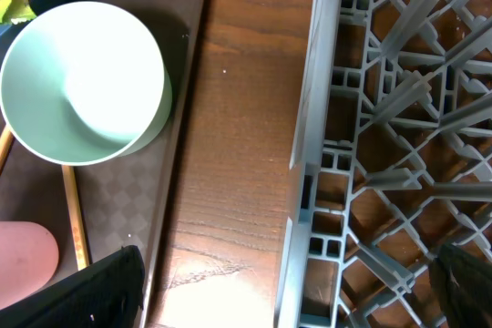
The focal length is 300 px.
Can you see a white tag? no
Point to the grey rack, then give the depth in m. (432, 164), 0.245m
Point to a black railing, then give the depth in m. I can't find the black railing in this picture.
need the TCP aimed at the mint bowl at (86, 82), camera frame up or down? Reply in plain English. The answer is up.
